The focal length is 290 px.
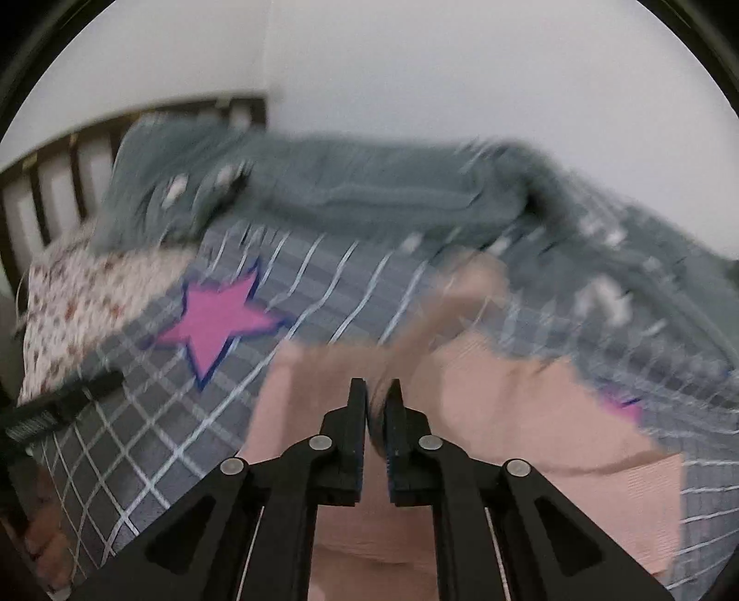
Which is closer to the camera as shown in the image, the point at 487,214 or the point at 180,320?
the point at 180,320

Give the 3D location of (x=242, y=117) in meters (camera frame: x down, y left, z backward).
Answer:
(-0.683, 0.460, -0.733)

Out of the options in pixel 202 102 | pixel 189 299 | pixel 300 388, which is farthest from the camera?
pixel 202 102

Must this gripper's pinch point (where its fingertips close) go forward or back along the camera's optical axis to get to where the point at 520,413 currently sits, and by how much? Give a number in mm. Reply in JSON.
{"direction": "forward", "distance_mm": 78}

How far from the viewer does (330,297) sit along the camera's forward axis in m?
0.32

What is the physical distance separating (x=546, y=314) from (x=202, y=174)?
0.62 meters

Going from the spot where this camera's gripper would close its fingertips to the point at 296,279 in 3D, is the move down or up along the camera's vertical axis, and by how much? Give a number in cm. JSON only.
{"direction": "up", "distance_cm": 7.9}

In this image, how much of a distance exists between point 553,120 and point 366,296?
0.62m

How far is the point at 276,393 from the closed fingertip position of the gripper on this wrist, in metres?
0.10

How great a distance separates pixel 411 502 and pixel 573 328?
30.1cm

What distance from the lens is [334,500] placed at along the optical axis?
0.07 meters

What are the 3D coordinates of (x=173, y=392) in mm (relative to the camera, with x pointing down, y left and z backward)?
(69, 180, -201)

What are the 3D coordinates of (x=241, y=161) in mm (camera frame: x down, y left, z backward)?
(-230, 201, -348)

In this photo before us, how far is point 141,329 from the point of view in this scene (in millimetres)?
257

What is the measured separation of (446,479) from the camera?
61 mm

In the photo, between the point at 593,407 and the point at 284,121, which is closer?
the point at 593,407

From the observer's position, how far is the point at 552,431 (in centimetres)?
19.1

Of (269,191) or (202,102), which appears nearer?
(269,191)

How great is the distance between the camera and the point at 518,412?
0.21 m

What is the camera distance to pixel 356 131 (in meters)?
0.71

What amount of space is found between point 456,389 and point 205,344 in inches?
9.53

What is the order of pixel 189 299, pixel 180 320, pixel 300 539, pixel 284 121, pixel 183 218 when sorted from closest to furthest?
pixel 300 539 < pixel 180 320 < pixel 189 299 < pixel 183 218 < pixel 284 121

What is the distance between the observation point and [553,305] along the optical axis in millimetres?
284

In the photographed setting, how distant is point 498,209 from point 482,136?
413mm

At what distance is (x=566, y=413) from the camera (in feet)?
0.66

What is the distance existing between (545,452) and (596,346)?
16.5 centimetres

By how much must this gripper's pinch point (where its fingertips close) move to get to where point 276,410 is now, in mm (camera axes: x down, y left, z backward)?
(29, 69, -50)
